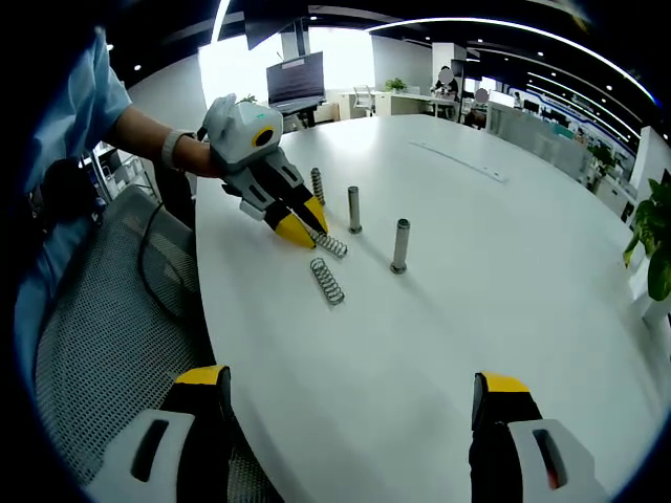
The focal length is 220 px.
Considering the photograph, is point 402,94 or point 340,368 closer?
point 340,368

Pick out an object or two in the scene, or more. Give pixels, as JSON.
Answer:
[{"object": "mesh chair", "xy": [95, 347]}]

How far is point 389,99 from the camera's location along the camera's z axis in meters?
2.783

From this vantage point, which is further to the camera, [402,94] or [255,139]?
[402,94]

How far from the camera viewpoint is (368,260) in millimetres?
240

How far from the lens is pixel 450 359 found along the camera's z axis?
0.517 feet

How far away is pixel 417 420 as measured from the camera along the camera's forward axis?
0.420 feet

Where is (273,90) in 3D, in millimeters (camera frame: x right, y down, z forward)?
(-370, -898, 816)

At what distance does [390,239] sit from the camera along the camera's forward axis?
261mm

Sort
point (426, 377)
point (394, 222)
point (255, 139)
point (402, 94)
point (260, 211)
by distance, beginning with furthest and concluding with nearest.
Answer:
1. point (402, 94)
2. point (394, 222)
3. point (260, 211)
4. point (255, 139)
5. point (426, 377)

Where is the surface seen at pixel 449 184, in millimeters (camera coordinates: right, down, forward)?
(188, -151, 356)

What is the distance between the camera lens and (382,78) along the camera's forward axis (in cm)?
336.4

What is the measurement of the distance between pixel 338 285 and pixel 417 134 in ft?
2.174

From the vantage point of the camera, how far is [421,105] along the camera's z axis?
9.846 feet

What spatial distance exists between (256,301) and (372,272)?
123 mm

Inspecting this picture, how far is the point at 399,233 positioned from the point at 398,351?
10.1 centimetres

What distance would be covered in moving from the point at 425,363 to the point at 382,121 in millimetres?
951

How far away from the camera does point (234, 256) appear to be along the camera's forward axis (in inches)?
10.29
